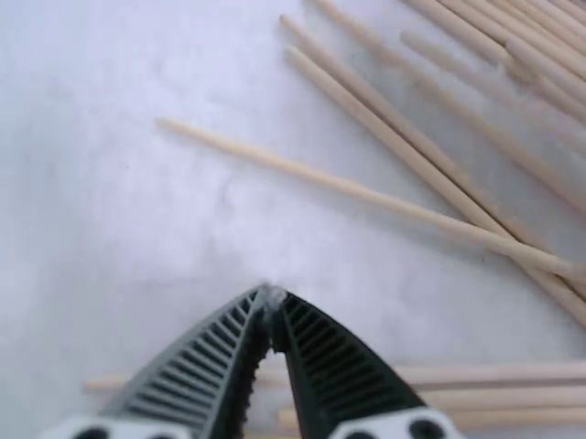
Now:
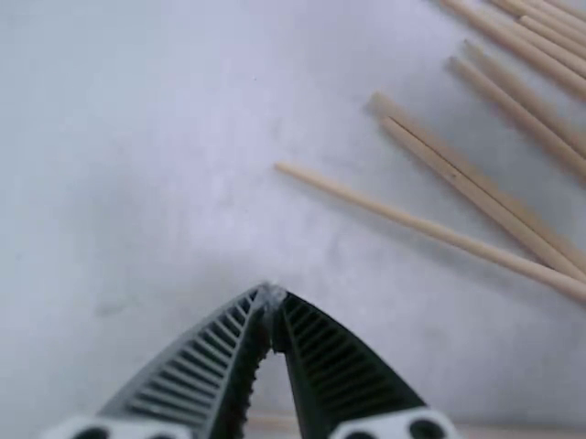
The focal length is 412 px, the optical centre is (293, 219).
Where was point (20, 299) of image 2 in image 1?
out of view
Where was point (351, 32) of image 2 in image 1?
out of view
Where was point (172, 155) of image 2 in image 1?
[36, 94]
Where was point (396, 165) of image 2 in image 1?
[303, 101]
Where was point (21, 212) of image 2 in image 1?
out of view
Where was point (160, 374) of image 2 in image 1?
on the gripper
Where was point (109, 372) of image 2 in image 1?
out of view
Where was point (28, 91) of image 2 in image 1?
out of view
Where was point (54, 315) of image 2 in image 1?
out of view
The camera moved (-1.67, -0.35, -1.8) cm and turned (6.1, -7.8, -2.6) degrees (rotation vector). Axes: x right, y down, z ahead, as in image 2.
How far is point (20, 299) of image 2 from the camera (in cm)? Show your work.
Same point in image 1: out of view, so can't triangulate
Depth by eye: about 17.0 cm
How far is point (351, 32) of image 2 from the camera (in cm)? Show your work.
Same point in image 1: out of view, so can't triangulate
Depth by eye: about 19.8 cm
